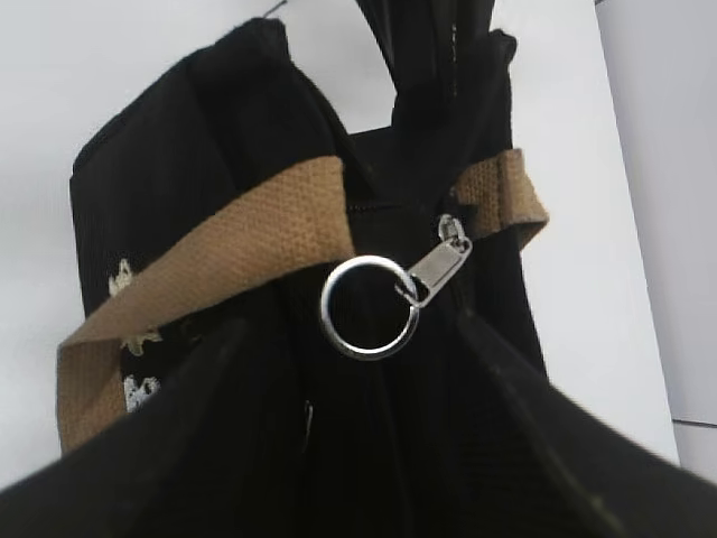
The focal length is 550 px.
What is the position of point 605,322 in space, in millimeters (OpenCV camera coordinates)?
(193, 58, 437)

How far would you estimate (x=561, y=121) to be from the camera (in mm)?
454

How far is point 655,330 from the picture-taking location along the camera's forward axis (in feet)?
1.56

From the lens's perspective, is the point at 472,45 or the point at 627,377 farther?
the point at 627,377

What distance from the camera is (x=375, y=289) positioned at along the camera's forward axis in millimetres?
133

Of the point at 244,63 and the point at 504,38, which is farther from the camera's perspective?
the point at 504,38

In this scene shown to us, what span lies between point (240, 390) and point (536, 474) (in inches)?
2.19

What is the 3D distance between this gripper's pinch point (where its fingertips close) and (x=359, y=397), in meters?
0.02

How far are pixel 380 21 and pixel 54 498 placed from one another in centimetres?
18.1

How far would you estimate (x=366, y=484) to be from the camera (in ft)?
0.45

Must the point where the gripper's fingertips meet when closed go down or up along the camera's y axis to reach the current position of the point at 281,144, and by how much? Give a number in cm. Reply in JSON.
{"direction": "up", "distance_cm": 5.1}

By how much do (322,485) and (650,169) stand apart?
444 millimetres

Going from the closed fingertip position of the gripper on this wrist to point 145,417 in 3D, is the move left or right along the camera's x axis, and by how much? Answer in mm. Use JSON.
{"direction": "left", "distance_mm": 30}

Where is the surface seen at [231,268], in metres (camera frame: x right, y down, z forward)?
(-0.032, 0.005, 0.137)

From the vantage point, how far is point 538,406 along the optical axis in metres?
0.08

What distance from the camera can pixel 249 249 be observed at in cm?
13.2

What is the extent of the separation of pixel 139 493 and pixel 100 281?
191 mm

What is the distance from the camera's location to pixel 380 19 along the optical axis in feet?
0.65

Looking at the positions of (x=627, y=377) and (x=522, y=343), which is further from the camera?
(x=627, y=377)

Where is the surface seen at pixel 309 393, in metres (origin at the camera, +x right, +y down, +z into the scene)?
(-0.013, 0.038, 0.143)

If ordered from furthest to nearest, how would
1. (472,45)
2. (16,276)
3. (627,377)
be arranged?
(627,377), (16,276), (472,45)

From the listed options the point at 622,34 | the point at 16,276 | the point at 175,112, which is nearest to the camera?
the point at 175,112

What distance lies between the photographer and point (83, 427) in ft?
0.71

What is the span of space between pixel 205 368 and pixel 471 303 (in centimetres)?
8.4

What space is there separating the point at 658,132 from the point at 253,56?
44.6 cm

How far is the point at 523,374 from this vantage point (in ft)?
0.30

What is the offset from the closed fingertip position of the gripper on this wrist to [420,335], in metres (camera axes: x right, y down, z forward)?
(0.016, -0.004, 0.014)
